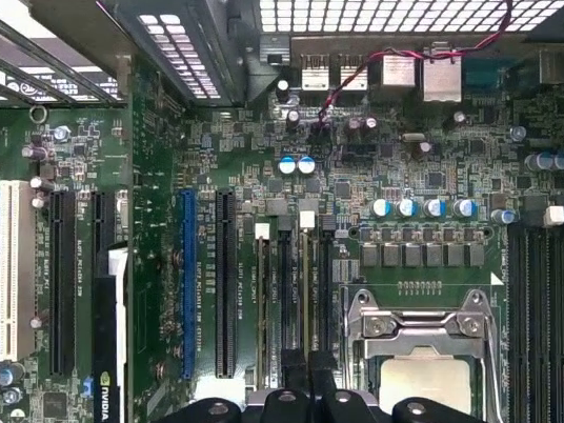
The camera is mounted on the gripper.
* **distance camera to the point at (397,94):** 19 cm
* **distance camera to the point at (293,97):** 21 cm
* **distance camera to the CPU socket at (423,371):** 20 cm
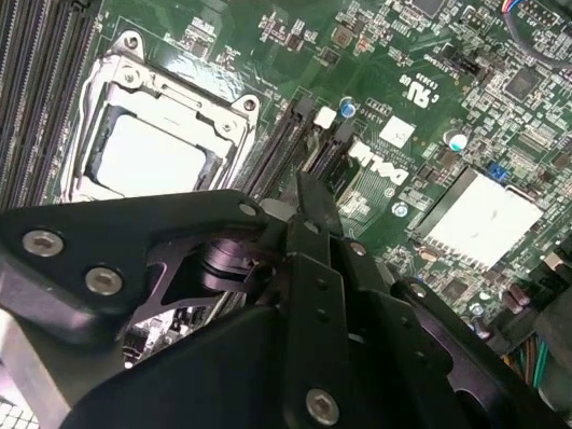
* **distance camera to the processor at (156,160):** 20 cm
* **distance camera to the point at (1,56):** 18 cm
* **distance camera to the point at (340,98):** 19 cm
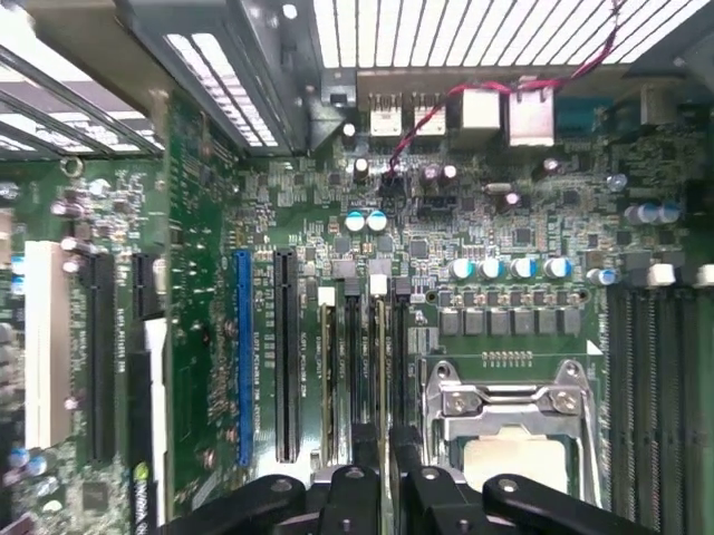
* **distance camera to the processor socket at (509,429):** 19 cm
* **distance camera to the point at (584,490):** 19 cm
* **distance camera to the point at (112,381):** 19 cm
